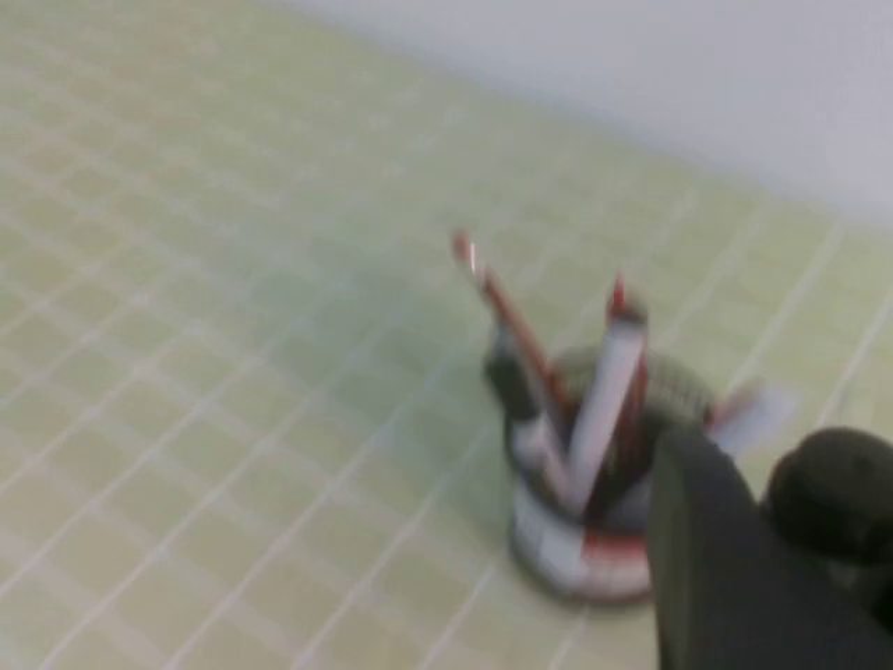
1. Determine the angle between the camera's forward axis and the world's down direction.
40 degrees
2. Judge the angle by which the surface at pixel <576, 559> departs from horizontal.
89 degrees
